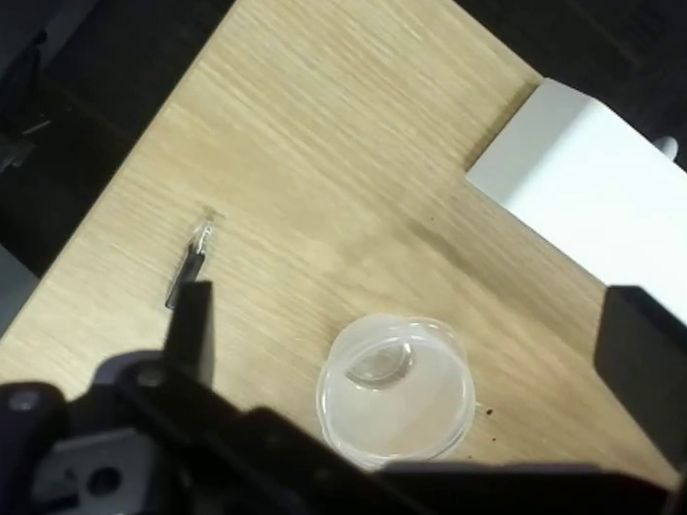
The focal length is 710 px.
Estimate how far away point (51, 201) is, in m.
1.16
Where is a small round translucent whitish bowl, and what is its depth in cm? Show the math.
Location: (421, 411)
Opposite edges: (316, 401), (471, 374)
Apparent span = √((471 - 316)² + (401 - 374)²) = 157 px
True span ≈ 9.5 cm
Depth = focal length × true span / apparent span = 710 × 9.5 / 157 = 43.0 cm
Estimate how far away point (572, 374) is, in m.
0.52
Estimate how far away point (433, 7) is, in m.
0.42
